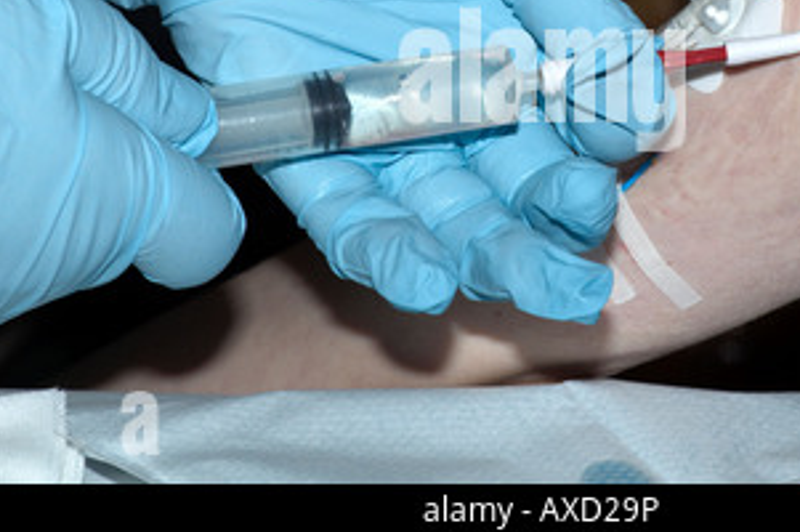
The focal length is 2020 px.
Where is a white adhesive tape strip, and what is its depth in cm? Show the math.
Location: (652, 259)
Endpoints: (617, 208), (689, 307)
Apparent size = sqrt((689 - 617)^2 + (307 - 208)^2) = 122 px
True size: about 3.2 cm
Distance from the camera = focal length * true size / apparent size = 2020 * 3.2 / 122 = 53.0 cm
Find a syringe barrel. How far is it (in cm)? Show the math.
Location: (365, 107)
Endpoints: (219, 131), (524, 83)
Apparent size = sqrt((524 - 219)^2 + (131 - 83)^2) = 309 px
True size: about 7.3 cm
Distance from the camera = focal length * true size / apparent size = 2020 * 7.3 / 309 = 47.7 cm
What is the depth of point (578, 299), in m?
0.461
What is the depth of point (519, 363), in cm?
55.4
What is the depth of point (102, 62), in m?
0.460
